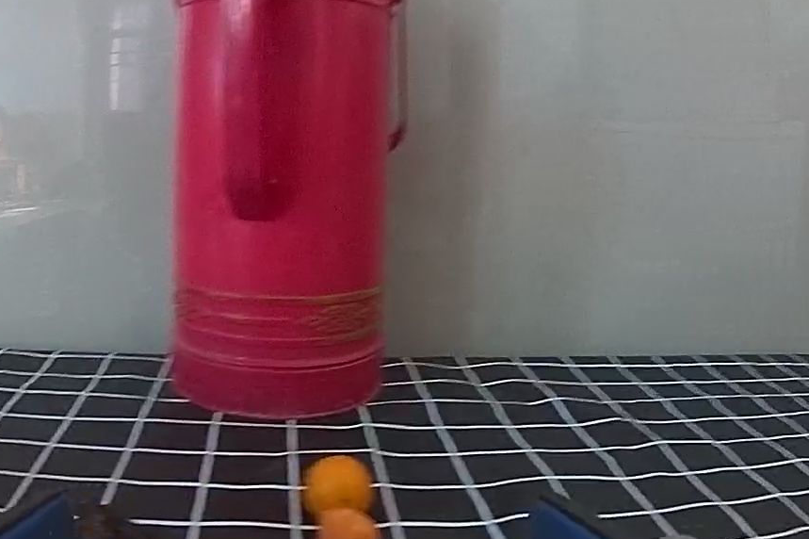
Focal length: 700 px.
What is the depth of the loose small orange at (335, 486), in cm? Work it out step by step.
Real span ≈ 3.1 cm
Endpoints: (304, 490), (372, 482)
Span in pixels = √((372 - 304)² + (490 - 482)²) = 68 px
Distance from the camera = focal length · real span / span in pixels = 700 · 3.1 / 68 = 31.9 cm
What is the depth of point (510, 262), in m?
0.565
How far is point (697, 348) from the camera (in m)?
0.591
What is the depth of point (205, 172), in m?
0.409
